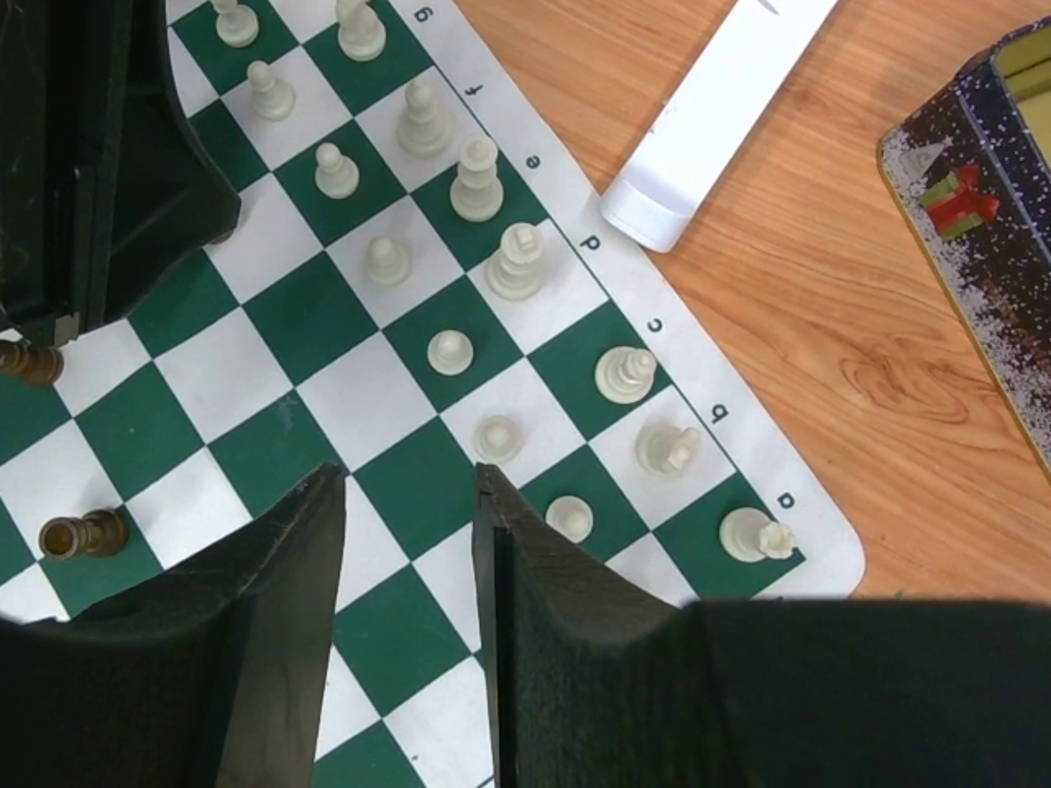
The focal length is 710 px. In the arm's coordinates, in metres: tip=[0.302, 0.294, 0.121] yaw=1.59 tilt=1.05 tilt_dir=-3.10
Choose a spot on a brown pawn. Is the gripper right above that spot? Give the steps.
Brown pawn: pixel (33, 365)
Spot straight below the gripper: (431, 496)
Gap right in the image ≈ -0.138 m
Gap up in the image ≈ 0.045 m
Image right, in the arm's axes = (cos(yaw), sin(yaw)) = (cos(1.59), sin(1.59)) = (-0.019, 1.000)
Image up, in the arm's axes = (-sin(yaw), cos(yaw)) = (-1.000, -0.019)
Move = gap right * image right + gap up * image up = -0.138 * (-0.019, 1.000) + 0.045 * (-1.000, -0.019) = (-0.042, -0.139) m
New position = tip + move = (0.302, 0.294) + (-0.042, -0.139) = (0.260, 0.155) m
Length of the move = sqrt((-0.042)^2 + (-0.139)^2) = 0.145 m
Lined up (within 0.02 m)? 0.145 >= 0.02, so no
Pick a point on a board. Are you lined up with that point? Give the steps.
Board: pixel (260, 376)
Spot straight below the gripper: (431, 496)
Gap right in the image ≈ -0.061 m
Gap up in the image ≈ 0.042 m
Image right, in the arm's axes = (cos(yaw), sin(yaw)) = (cos(1.59), sin(1.59)) = (-0.019, 1.000)
Image up, in the arm's axes = (-sin(yaw), cos(yaw)) = (-1.000, -0.019)
Move = gap right * image right + gap up * image up = -0.061 * (-0.019, 1.000) + 0.042 * (-1.000, -0.019) = (-0.041, -0.062) m
New position = tip + move = (0.302, 0.294) + (-0.041, -0.062) = (0.261, 0.232) m
Length of the move = sqrt((-0.041)^2 + (-0.062)^2) = 0.074 m
Lined up (within 0.02 m)? 0.074 >= 0.02, so no
